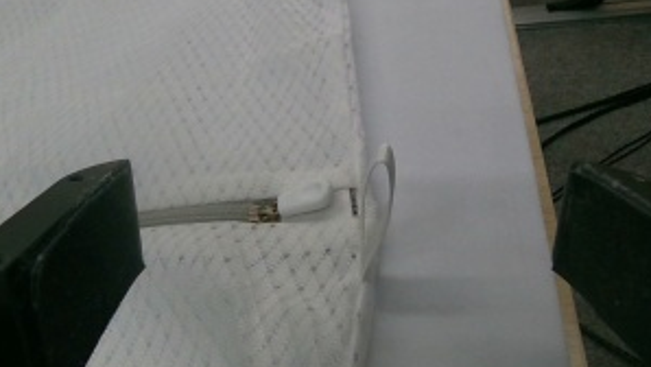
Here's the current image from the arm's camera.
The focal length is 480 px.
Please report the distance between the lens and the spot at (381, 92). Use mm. From the viewpoint of this photo, the spot at (381, 92) is 200mm away.
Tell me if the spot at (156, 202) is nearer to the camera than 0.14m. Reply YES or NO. NO.
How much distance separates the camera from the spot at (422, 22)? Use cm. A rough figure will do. Seen from the camera, the spot at (422, 22) lies at a depth of 22cm.
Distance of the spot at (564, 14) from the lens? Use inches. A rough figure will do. Looking through the camera, the spot at (564, 14) is about 51in away.
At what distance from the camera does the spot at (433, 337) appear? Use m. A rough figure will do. The spot at (433, 337) has a depth from the camera of 0.13m.
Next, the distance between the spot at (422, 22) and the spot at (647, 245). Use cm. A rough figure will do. The spot at (422, 22) and the spot at (647, 245) sit about 17cm from each other.
